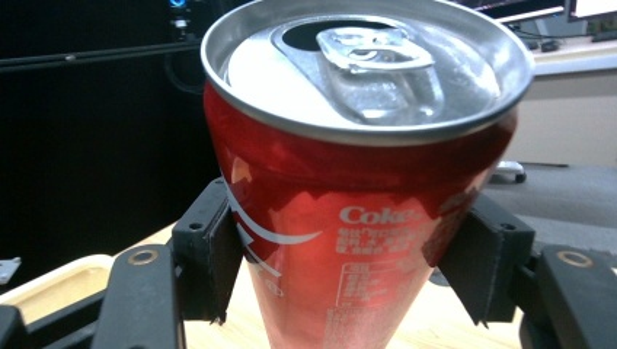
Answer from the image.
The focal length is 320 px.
Prompt: If you measured straight from point x=552, y=101 to point x=448, y=293 with a ruler, what would you get (meters)?
Response: 1.178 m

Prompt: Tell me the distance from the camera to point x=514, y=333. Use meters.
Response: 0.316 m

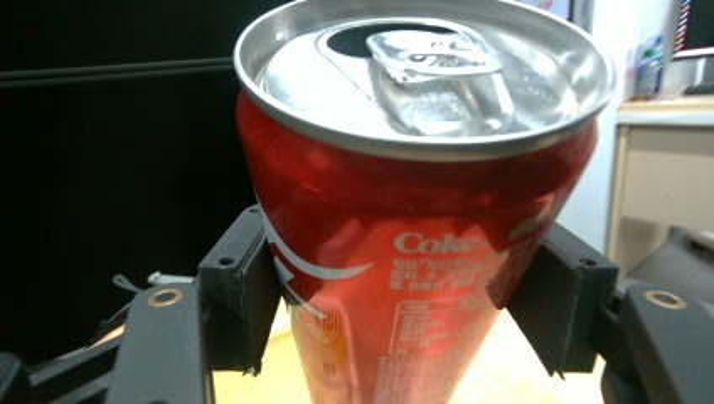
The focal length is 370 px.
Prompt: If you measured straight from point x=519, y=334 to point x=672, y=261 with a ruler, what would you get (meters)?
Response: 1.677 m

Prompt: Tell me the distance from the camera to point x=191, y=216. Use meters.
Response: 0.691 m

